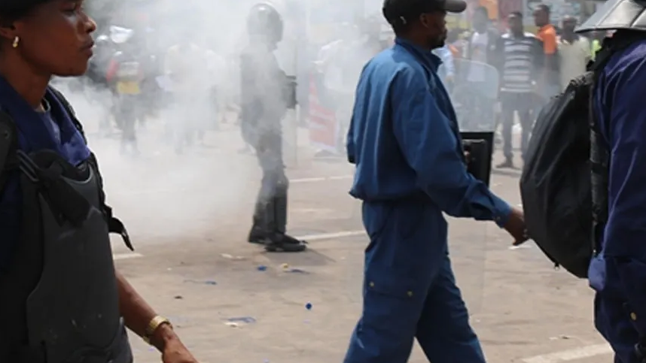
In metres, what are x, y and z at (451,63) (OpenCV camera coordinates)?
(1.51, -1.39, 12.72)

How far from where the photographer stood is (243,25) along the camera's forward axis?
13.0 meters

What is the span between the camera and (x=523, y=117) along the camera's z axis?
1310cm

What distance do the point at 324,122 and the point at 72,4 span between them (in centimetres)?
1200

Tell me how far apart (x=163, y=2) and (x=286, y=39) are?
6.06 ft

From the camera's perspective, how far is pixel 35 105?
79.7 inches

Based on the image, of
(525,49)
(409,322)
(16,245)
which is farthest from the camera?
(525,49)

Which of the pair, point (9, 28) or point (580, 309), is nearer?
point (9, 28)

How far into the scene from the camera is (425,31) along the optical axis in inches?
154

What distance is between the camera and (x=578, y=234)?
2.63 meters

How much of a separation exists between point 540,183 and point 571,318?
3.62 metres

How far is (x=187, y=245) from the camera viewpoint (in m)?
8.58

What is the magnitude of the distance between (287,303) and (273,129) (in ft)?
7.07

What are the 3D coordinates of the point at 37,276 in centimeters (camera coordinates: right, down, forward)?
(-48, 16, 185)

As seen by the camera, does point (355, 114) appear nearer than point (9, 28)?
No

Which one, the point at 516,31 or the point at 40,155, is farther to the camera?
the point at 516,31

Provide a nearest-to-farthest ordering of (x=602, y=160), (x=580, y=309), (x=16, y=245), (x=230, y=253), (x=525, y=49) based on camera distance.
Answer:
(x=16, y=245) < (x=602, y=160) < (x=580, y=309) < (x=230, y=253) < (x=525, y=49)

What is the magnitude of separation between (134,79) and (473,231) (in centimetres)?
989

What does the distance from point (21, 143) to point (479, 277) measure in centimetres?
374

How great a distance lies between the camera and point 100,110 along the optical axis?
52.0 ft

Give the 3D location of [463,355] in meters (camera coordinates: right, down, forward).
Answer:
(0.50, 0.62, 3.86)

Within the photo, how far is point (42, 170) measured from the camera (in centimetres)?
187

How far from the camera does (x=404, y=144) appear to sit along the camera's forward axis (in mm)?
3686
